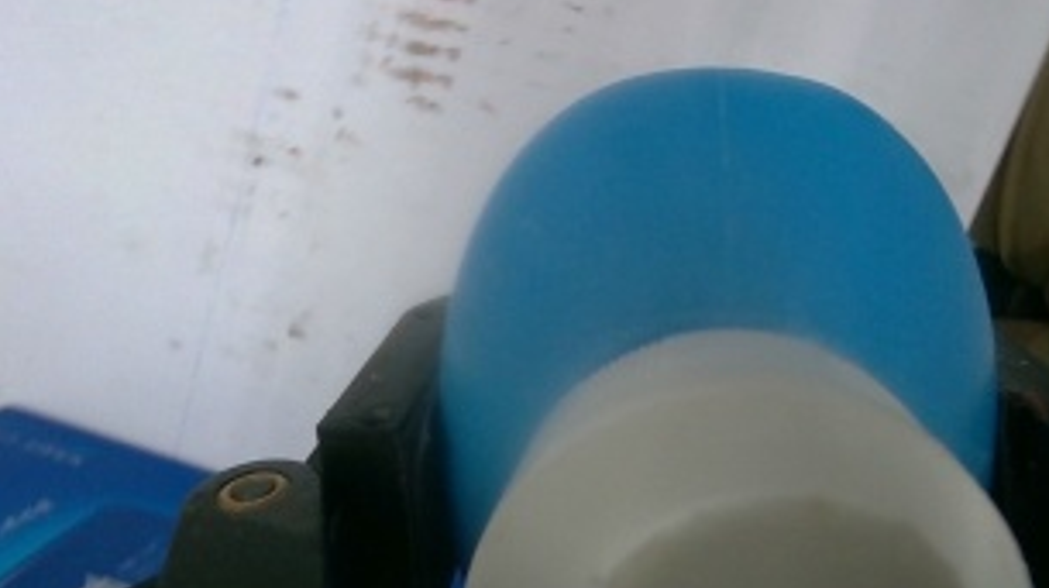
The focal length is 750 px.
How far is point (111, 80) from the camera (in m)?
0.318
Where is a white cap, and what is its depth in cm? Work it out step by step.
Pixel: (748, 551)
Endpoints: (493, 519), (999, 519)
Size in the image = 999 - 493 = 506 px
Physical size ~ 4.0 cm
Depth = focal length * physical size / size in the image = 750 * 4.0 / 506 = 5.9 cm
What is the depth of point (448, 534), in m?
0.085
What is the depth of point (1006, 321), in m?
0.478
